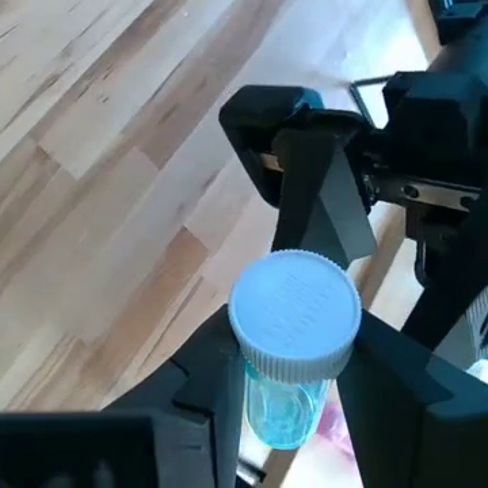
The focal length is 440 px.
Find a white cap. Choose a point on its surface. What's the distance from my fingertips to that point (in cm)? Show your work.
Where the fingertips would meet: at (292, 318), depth ≈ 10.9 cm
White cap: at (293, 297), depth ≈ 9.2 cm
Forward = object depth - fingertip depth = 9.2 - 10.9 = -1.7 cm
Right of the fingertips ≈ -0.1 cm
Down from the fingertips ≈ -0.7 cm
Total distance = √(forward² + right² + down²) = √((-1.7)² + (-0.1)² + (-0.7)²) = 1.8 cm
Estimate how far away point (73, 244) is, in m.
0.308
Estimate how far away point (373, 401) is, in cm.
7.8
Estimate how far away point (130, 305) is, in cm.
34.4
